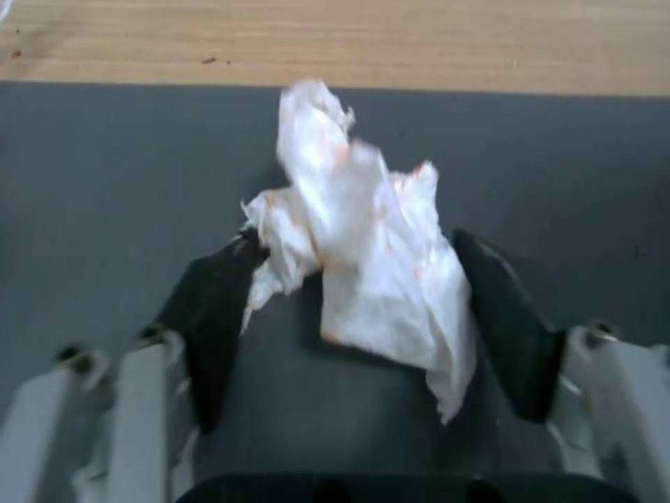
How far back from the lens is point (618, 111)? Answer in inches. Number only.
7.4
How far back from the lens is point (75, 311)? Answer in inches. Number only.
4.5
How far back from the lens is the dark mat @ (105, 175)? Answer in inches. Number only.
5.6
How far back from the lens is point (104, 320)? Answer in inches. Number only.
4.5
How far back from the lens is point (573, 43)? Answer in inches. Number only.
8.7
